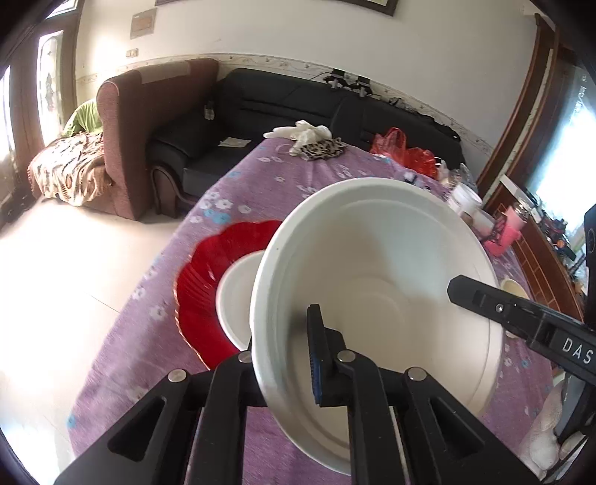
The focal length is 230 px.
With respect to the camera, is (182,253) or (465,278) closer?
(465,278)

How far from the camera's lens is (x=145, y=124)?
0.91 metres

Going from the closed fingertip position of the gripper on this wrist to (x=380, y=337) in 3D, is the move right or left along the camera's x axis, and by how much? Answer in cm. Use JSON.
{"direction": "right", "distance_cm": 5.6}

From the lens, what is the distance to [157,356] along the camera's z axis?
18.3cm

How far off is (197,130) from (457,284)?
4.677ft

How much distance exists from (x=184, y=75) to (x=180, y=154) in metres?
0.57

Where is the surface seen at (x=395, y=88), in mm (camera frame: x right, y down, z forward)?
(720, -1187, 1251)

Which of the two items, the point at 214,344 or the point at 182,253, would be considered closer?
the point at 214,344

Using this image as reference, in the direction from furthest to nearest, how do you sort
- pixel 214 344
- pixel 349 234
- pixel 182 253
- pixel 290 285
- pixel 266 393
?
pixel 182 253, pixel 214 344, pixel 349 234, pixel 290 285, pixel 266 393

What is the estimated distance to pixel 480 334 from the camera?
10.4 centimetres

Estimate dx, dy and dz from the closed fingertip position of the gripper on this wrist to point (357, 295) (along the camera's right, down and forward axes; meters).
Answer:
(0.040, -0.006, 0.013)

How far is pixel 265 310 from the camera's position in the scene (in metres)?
0.08

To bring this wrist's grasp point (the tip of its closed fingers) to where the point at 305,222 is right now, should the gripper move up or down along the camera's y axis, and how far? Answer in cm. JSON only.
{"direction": "up", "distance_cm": 4.8}

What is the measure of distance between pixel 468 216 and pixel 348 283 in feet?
1.38

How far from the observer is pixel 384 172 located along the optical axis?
600mm

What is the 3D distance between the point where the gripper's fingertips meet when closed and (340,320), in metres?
0.03

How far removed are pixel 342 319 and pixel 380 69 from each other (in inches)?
70.35

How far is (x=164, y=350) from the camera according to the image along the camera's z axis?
0.19 m

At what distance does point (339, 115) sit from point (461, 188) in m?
1.08

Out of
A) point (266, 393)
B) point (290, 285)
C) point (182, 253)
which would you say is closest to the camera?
point (266, 393)

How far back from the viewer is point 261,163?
1.519ft

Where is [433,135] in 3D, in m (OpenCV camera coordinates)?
(0.947, -0.801, 1.225)

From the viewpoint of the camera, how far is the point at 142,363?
172mm

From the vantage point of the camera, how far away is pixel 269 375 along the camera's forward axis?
0.232 feet

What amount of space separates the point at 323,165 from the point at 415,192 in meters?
0.45

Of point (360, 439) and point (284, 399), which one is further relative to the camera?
point (284, 399)

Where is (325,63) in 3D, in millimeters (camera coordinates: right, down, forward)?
(207, -1331, 1217)
